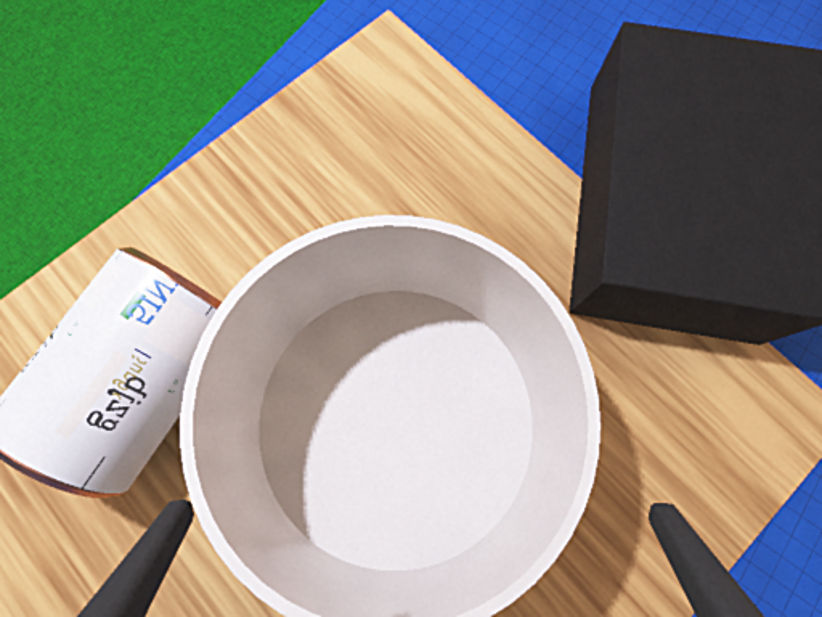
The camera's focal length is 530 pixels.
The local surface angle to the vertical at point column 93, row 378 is 74°.
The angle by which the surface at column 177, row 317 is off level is 38°.
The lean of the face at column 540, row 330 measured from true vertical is 1°.
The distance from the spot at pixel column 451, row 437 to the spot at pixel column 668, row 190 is 17.9 centimeters.
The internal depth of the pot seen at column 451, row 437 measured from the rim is 9.0 centimeters.
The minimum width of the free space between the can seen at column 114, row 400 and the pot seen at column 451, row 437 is 1.3 centimeters.
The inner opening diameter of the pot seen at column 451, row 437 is 16.3 centimeters.
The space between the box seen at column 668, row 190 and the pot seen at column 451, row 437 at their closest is 3.8 centimeters.
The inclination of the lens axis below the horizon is 74°.
